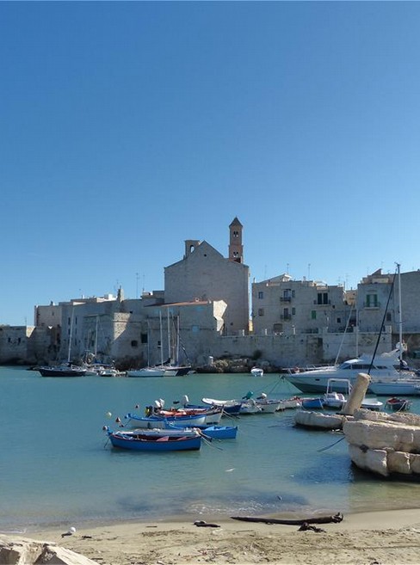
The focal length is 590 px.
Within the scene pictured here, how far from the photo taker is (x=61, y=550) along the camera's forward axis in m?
5.92

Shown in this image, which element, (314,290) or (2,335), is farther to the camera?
(2,335)

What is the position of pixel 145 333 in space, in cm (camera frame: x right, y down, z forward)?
(-674, 526, 6128)

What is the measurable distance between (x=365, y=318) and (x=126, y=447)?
38.6 m

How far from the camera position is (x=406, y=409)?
26797 millimetres

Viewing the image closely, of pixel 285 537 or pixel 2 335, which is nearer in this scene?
pixel 285 537

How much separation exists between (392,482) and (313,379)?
22.0 metres

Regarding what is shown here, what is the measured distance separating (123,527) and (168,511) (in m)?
1.37

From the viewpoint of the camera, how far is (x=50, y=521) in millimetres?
11453

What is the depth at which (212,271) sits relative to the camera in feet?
212

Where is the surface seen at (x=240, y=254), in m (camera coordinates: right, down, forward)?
(3.57, -3.22, 69.06)

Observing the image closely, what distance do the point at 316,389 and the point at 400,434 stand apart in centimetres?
2193

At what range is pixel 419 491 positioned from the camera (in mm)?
12758

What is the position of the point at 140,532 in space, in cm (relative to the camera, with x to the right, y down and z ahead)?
(-121, 437, 1030)

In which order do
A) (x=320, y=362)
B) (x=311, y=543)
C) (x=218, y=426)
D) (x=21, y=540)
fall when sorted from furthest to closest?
(x=320, y=362) > (x=218, y=426) > (x=311, y=543) > (x=21, y=540)

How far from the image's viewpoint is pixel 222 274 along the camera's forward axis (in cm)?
6456

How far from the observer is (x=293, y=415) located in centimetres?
2602

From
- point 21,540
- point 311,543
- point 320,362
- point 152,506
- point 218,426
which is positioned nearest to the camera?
point 21,540

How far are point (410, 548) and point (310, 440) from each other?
1113 centimetres

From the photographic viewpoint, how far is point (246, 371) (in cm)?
5475

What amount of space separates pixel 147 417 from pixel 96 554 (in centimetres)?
1361

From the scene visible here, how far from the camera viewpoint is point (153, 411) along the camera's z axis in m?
23.5

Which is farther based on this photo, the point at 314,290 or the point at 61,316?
the point at 61,316
